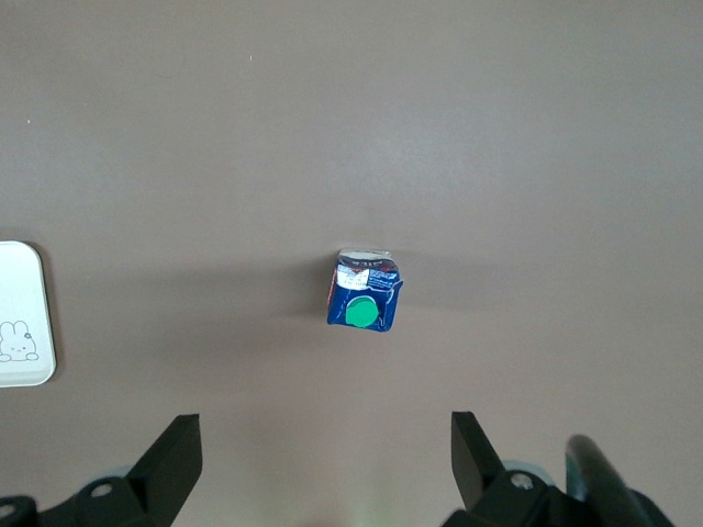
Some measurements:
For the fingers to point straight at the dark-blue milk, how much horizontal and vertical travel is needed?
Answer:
To center the dark-blue milk on the tool axis, the gripper moves 23 mm to the right and 2 mm up.
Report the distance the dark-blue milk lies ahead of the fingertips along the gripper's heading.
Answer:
Along the gripper's pointing direction, the dark-blue milk lies ahead of the fingertips by 272 mm.
